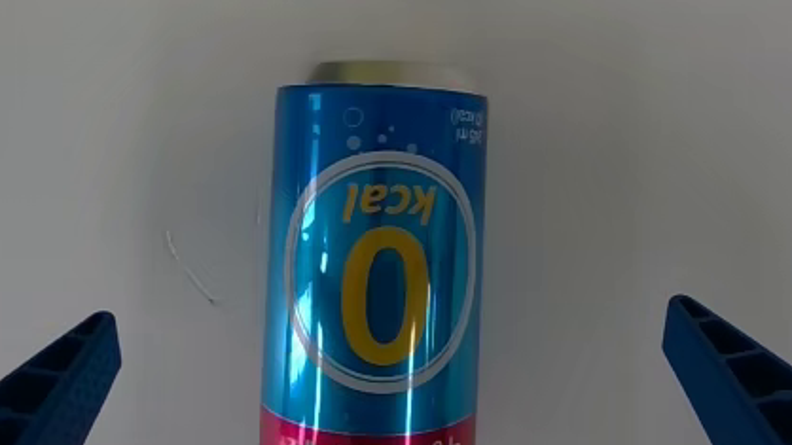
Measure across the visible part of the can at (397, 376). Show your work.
True size ≈ 5.0 cm
Edge pixels: (262, 371), (476, 380)
Apparent size = √((476 − 262)² + (380 − 371)²) = 214 px
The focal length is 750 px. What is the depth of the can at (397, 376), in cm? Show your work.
Distance = focal length × true size / apparent size = 750 × 5.0 / 214 = 17.5 cm
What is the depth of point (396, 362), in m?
0.161
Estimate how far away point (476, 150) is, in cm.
17.4
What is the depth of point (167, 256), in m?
0.217
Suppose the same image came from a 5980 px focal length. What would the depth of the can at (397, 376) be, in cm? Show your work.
Distance = focal length × true size / apparent size = 5980 × 5.0 / 214 = 139.7 cm
